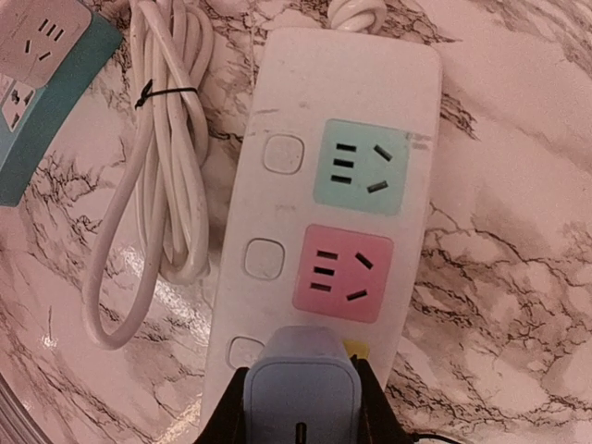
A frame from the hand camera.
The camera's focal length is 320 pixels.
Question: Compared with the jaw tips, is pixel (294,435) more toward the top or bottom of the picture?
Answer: Bottom.

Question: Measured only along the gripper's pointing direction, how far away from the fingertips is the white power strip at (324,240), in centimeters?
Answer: 4.3

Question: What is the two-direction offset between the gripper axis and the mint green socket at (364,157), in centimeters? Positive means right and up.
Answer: (2.8, 5.7)

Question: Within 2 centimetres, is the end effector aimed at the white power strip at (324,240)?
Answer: Nope.

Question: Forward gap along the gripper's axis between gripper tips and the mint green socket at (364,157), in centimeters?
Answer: 5.4

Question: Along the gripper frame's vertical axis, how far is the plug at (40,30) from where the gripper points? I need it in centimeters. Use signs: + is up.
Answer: 12.9

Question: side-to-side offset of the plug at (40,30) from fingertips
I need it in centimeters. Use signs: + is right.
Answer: -13.3

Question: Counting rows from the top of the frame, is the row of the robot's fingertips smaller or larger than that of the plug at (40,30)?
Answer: Larger.

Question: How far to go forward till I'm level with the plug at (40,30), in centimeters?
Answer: 8.5

